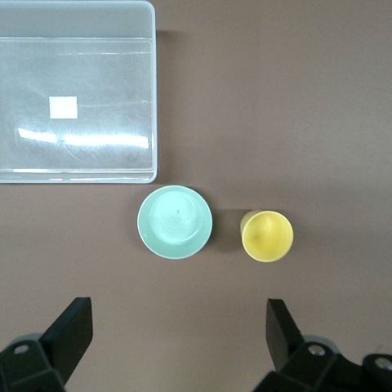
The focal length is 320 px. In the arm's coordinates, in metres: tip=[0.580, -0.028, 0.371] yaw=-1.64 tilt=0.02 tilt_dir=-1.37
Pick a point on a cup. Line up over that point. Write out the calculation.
Cup: at (266, 235)
Spot straight below the gripper: (188, 217)
Gap right in the image: about 0.131 m
Gap up in the image: about -0.031 m
Image right, in the arm's axes = (cos(yaw), sin(yaw)) = (cos(-1.64), sin(-1.64)) = (-0.069, -0.998)
Image up, in the arm's axes = (-sin(yaw), cos(yaw)) = (0.998, -0.069)
Move = gap right * image right + gap up * image up = 0.131 * (-0.069, -0.998) + (-0.031) * (0.998, -0.069) = (-0.040, -0.129) m
Goal = tip + move = (0.580, -0.028) + (-0.040, -0.129) = (0.540, -0.157) m
Length of the move = sqrt((-0.040)^2 + (-0.129)^2) = 0.135 m
Lined up to begin with (within 0.02 m)? 0.135 >= 0.02, so no
